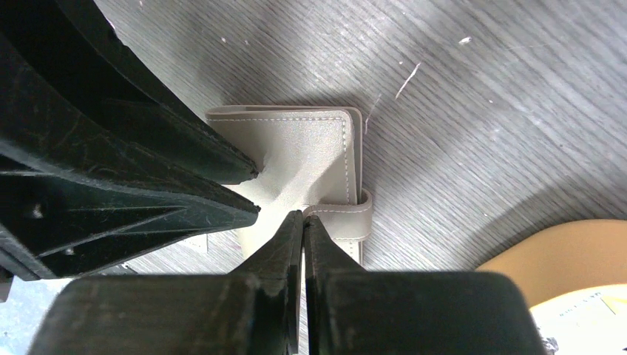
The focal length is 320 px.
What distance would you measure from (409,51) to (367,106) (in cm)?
2.8

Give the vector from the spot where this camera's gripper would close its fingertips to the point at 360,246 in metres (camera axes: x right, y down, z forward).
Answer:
(0.031, 0.018, 0.027)

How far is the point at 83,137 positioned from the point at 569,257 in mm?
166

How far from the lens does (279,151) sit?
0.497ft

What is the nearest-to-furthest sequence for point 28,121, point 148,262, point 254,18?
1. point 28,121
2. point 254,18
3. point 148,262

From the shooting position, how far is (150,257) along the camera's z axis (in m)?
0.262

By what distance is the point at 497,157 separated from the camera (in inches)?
5.40

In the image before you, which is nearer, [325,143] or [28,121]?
[28,121]

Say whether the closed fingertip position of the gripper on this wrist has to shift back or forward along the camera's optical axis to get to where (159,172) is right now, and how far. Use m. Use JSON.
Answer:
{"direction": "back", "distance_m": 0.048}

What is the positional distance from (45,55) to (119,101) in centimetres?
2.2

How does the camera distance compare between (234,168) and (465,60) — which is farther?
(234,168)

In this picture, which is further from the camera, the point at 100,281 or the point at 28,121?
the point at 28,121

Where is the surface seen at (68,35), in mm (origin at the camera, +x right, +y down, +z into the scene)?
(-67, -40, 88)

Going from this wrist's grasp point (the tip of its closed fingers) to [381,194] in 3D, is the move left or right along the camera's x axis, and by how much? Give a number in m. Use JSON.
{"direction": "right", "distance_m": 0.040}

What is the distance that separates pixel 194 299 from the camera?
1.28 inches

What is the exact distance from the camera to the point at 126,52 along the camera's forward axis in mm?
108

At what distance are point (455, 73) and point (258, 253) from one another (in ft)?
0.334

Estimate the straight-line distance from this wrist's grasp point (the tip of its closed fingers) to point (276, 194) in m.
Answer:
0.024

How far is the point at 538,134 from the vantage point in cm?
12.8

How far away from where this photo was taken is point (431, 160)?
147 mm

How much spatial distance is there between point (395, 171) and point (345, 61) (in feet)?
0.185

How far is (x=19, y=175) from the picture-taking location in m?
0.084

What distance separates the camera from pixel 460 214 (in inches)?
6.16

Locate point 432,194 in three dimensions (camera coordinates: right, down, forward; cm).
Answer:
(6.0, 0.6, 15.6)

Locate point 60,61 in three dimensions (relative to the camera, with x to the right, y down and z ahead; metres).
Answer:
(-0.073, -0.035, 0.093)

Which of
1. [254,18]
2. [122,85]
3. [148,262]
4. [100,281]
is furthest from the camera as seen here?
[148,262]

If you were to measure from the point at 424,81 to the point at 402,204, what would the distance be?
6.2cm
